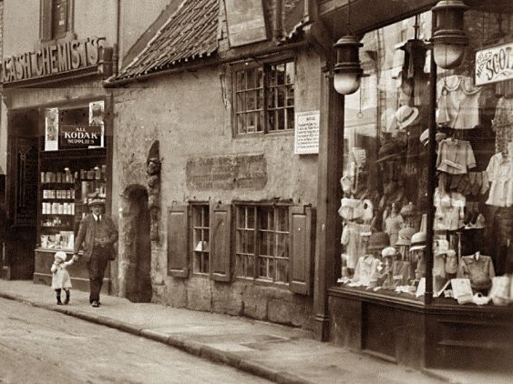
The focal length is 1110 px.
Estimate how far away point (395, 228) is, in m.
12.96
